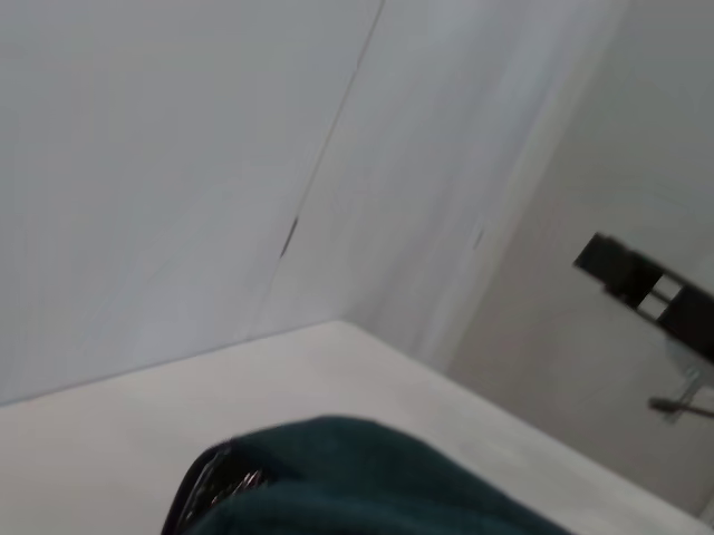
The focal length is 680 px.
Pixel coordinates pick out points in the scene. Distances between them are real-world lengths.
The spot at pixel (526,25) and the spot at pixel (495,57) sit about 8.3 cm from each other.
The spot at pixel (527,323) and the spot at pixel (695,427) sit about 38.2 cm from each other.
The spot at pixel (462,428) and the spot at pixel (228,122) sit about 44.5 cm from each other.
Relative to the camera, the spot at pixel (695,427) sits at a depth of 137.5 cm.
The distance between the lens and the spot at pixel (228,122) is 49.0 cm.
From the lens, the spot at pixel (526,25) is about 91.4 cm away.
